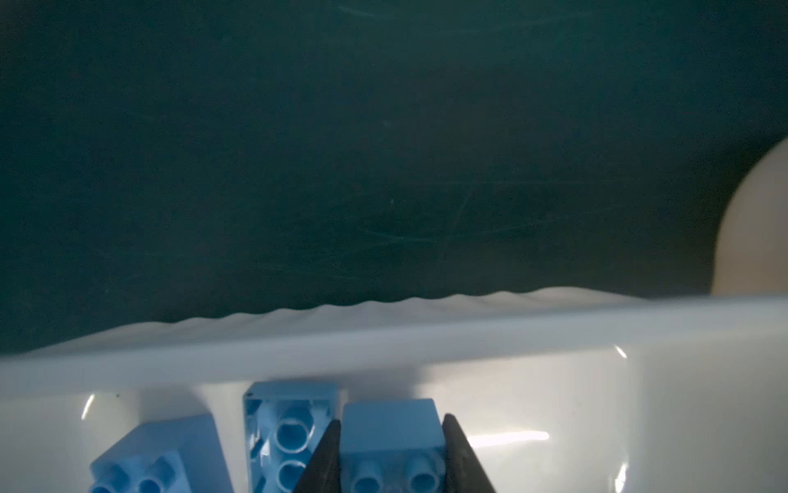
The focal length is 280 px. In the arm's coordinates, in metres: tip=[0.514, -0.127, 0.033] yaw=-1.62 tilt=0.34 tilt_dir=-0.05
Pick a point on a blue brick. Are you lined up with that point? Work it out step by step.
Blue brick: at (390, 426)
Where the gripper would land: (386, 429)
Offset right in the picture ≈ 0.002 m
Offset up in the picture ≈ 0.009 m
Picture right, in the arm's axes = (cos(yaw), sin(yaw)) = (cos(-1.62), sin(-1.62)) = (-0.049, -0.999)
Picture up, in the arm's axes = (-sin(yaw), cos(yaw)) = (0.999, -0.049)
Move = offset right * picture right + offset up * picture up = 0.002 * (-0.049, -0.999) + 0.009 * (0.999, -0.049) = (0.009, -0.002) m
Goal = tip + move = (0.514, -0.127) + (0.009, -0.002) = (0.523, -0.129) m
Length of the move = sqrt(0.009^2 + (-0.002)^2) = 0.009 m
Lined up (within 0.02 m)? 0.009 < 0.02, so yes
